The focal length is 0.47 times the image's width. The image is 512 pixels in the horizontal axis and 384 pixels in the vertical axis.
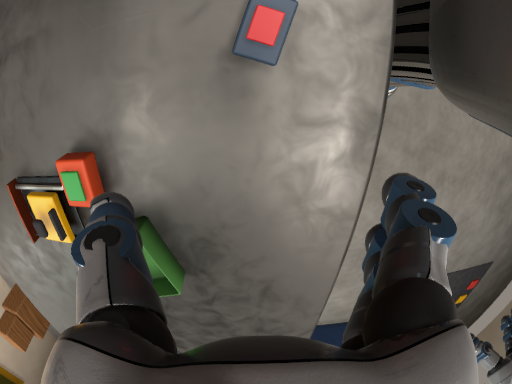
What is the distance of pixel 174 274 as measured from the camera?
1.213 feet

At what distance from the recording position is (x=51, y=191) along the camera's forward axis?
315 millimetres

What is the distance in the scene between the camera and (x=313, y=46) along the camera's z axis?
23.3 centimetres

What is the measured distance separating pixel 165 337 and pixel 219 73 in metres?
0.26

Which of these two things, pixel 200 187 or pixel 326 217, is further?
pixel 326 217

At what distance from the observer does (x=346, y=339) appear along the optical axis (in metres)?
0.07

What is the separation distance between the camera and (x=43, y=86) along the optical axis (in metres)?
0.23

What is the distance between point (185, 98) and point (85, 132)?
0.16 meters

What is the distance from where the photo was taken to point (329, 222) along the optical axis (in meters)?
0.36

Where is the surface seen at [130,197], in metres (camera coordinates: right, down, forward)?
(-0.188, 0.008, 0.330)

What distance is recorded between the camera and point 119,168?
0.30 metres

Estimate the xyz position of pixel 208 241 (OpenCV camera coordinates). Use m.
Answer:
(-0.075, 0.078, 0.373)

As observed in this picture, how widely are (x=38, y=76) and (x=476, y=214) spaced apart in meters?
2.58

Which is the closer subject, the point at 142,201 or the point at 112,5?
the point at 112,5

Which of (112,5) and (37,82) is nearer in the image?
(112,5)

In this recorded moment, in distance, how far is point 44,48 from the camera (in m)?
0.20

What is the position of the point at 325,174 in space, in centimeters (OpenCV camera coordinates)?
(9.4, -2.4, 31.6)

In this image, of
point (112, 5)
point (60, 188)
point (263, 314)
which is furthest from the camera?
point (263, 314)

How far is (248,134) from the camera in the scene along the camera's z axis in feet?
0.94

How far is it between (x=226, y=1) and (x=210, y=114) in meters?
0.14

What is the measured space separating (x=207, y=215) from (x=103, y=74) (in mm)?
245

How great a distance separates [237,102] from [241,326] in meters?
0.49

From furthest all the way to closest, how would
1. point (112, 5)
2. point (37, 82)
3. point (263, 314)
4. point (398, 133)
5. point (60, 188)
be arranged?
1. point (398, 133)
2. point (263, 314)
3. point (60, 188)
4. point (37, 82)
5. point (112, 5)
